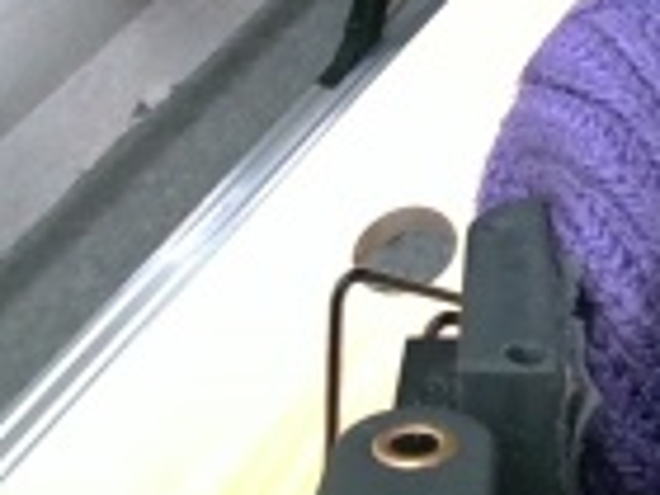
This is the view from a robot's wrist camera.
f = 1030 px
With the spot at pixel (426, 63) set to zero depth, the spot at pixel (148, 96) sits at 1.02 metres.
From the viewpoint of this photo, the spot at pixel (120, 11) is 1.72 metres away.
The image puts the spot at pixel (294, 365) at a depth of 0.45 metres.
The spot at pixel (294, 35) appears at a camera distance of 1.55 metres.
The real-world distance between the spot at pixel (148, 96) and the spot at pixel (106, 450) is approximately 1.16 metres.
Of the spot at pixel (106, 450) and the spot at pixel (91, 289), the shallower in depth is the spot at pixel (106, 450).
